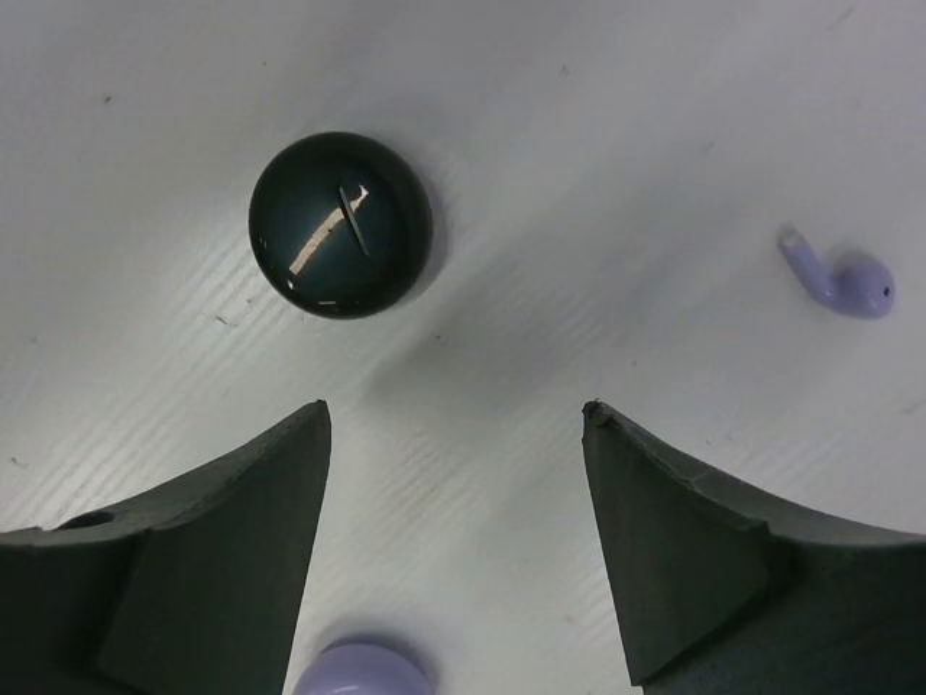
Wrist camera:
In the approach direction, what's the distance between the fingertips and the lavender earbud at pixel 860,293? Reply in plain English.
Counting only the direction the gripper points, the lavender earbud at pixel 860,293 is ahead of the jaw tips by 2.4cm.

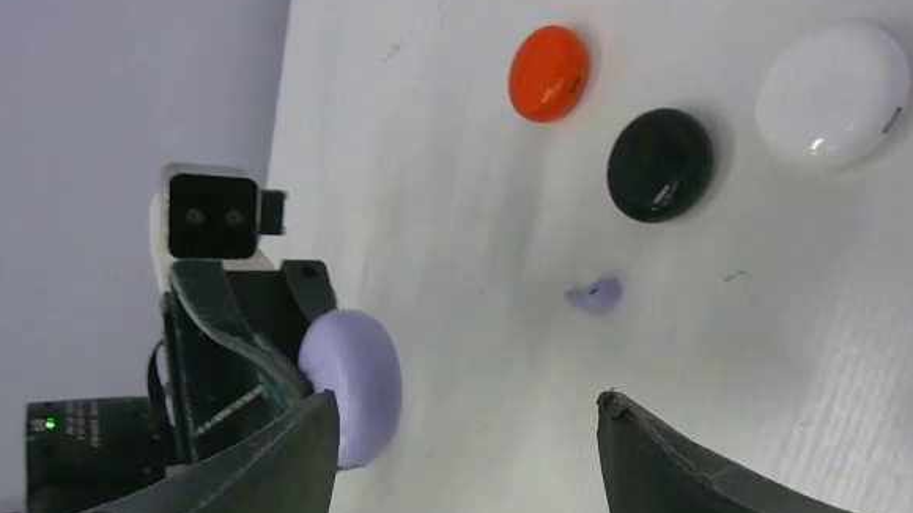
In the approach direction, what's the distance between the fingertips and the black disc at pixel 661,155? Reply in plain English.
Counting only the direction the gripper points, the black disc at pixel 661,155 is ahead of the jaw tips by 13.8cm.

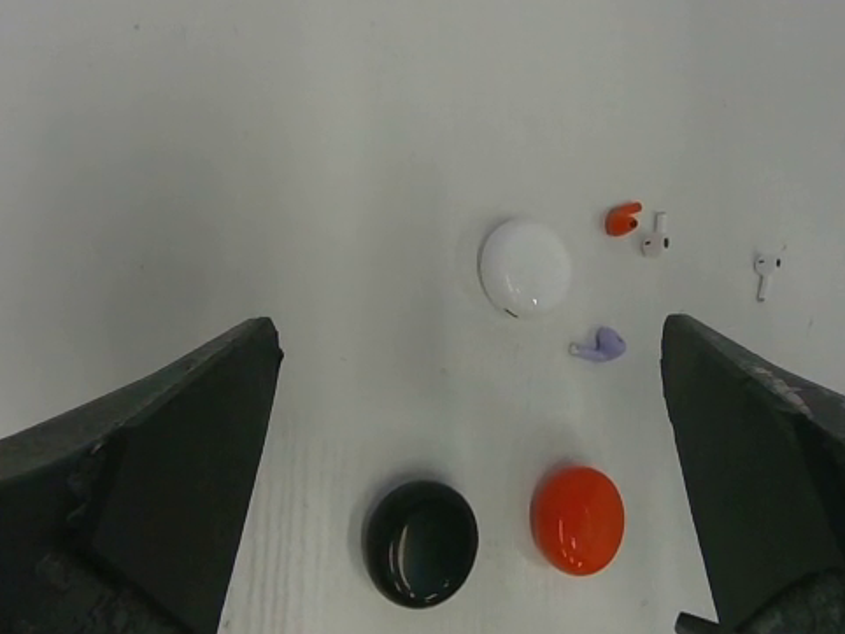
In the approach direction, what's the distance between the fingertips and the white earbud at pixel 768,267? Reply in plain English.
Counting only the direction the gripper points, the white earbud at pixel 768,267 is ahead of the jaw tips by 19.7cm.

